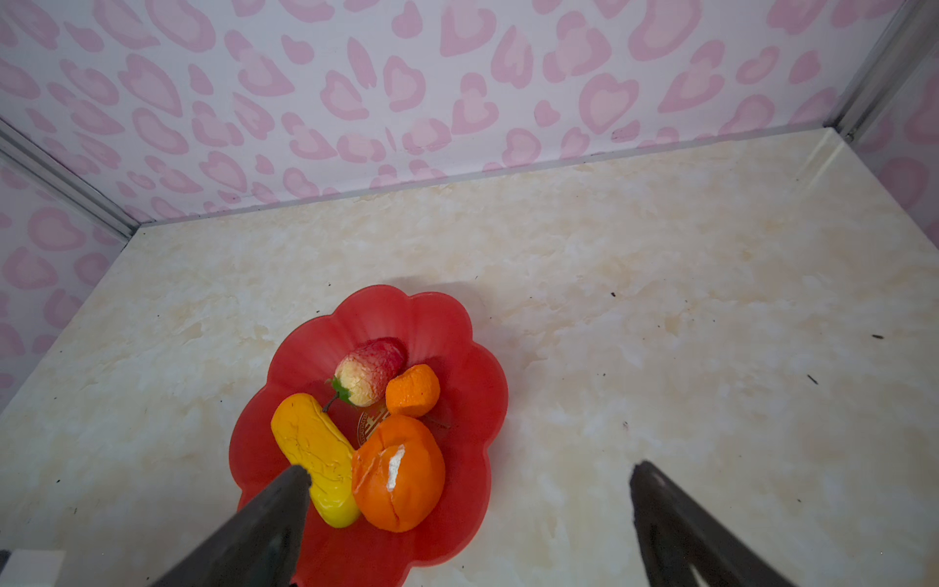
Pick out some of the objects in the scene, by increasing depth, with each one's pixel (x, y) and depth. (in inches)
- large orange fruit: [398, 474]; 9.6 in
- yellow toy mango: [305, 434]; 11.6 in
- red toy strawberry: [361, 379]; 12.2 in
- red plastic bowl: [435, 329]; 13.4 in

